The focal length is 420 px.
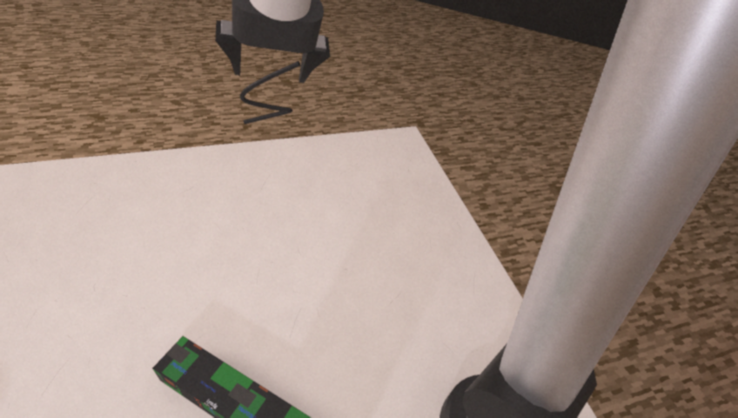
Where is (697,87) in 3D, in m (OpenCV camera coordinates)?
(0.138, -0.051, 0.175)

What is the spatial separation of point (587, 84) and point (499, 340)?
2429 mm

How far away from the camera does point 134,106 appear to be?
183.4 cm

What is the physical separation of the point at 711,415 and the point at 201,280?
1451mm

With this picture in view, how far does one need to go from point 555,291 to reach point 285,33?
1.086 feet

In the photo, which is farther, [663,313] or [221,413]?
[663,313]

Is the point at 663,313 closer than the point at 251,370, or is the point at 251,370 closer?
the point at 251,370

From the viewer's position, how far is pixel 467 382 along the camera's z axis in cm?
49.9

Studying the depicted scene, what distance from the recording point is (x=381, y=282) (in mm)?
622

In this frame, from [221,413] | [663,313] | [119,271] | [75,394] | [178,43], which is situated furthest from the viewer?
[178,43]

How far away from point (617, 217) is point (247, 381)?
16.07 inches

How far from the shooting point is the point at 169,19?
242.1 cm

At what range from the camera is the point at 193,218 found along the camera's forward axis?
662mm

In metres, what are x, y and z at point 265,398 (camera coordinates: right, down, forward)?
(-0.113, 0.208, 0.456)

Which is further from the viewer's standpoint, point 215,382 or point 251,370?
point 251,370

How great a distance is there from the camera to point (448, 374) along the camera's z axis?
0.540 meters

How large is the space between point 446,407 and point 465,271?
0.747 ft

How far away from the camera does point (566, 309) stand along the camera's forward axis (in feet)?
0.912

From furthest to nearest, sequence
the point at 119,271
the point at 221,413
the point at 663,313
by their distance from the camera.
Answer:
the point at 663,313 > the point at 119,271 > the point at 221,413

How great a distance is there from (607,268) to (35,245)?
0.710 m

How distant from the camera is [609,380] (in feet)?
4.036

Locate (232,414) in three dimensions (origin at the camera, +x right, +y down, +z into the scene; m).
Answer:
(-0.145, 0.218, 0.441)

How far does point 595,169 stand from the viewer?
0.223 meters
